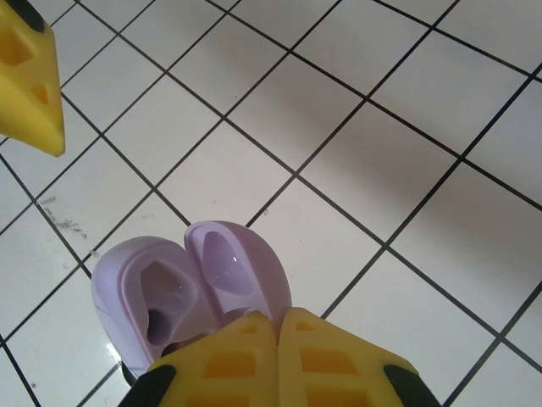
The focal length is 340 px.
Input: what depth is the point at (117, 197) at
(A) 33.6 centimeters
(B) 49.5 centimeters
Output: (A)
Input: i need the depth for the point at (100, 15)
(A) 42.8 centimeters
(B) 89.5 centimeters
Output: (A)
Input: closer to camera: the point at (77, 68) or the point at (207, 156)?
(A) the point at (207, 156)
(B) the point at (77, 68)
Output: (A)
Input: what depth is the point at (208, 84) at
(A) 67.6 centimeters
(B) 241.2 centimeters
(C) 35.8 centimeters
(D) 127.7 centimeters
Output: (C)
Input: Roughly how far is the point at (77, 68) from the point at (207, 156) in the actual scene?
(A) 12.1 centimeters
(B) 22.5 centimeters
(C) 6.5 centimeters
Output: (B)
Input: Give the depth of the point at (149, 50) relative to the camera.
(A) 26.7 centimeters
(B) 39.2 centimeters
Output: (B)
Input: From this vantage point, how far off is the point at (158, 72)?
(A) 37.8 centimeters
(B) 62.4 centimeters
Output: (A)
